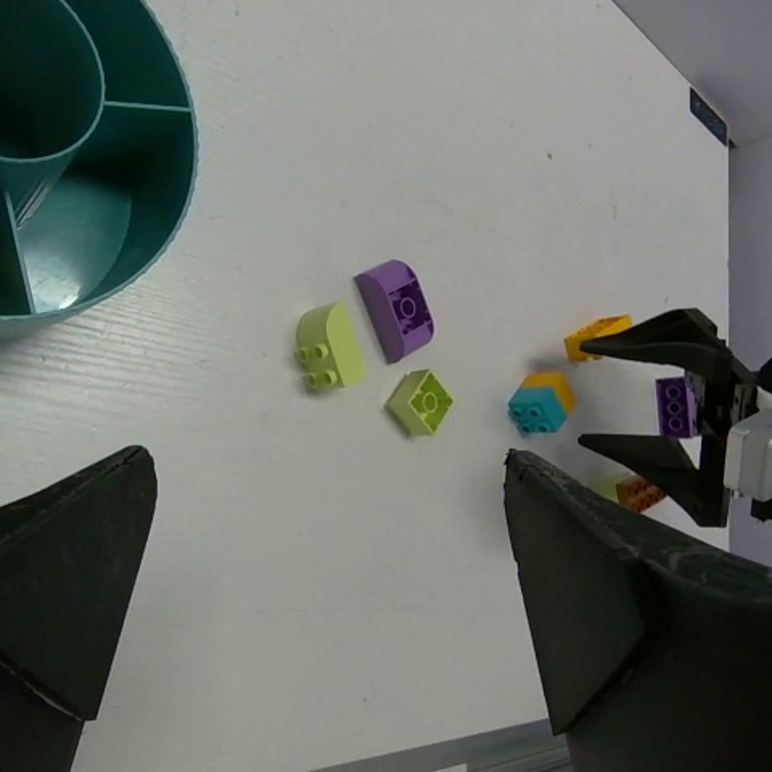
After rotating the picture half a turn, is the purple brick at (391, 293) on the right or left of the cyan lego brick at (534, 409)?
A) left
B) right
B) right
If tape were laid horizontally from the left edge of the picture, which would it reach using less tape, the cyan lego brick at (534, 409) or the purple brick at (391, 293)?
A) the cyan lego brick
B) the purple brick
B) the purple brick
